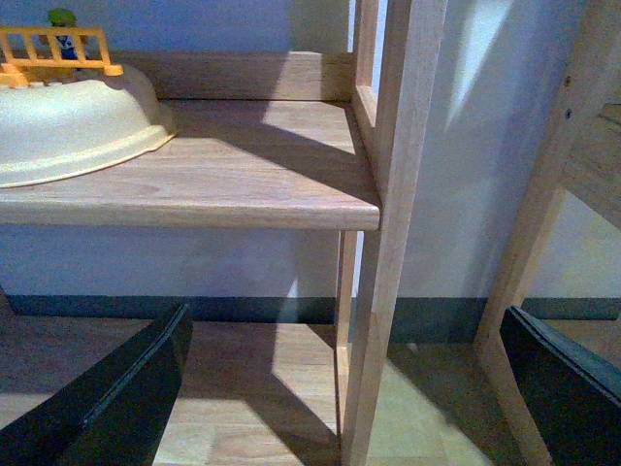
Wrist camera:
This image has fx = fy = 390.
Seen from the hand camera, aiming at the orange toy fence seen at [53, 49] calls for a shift up.
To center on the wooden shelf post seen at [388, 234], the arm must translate right.
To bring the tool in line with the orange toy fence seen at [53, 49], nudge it left.
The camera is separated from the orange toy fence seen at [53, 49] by twenty-nine centimetres.
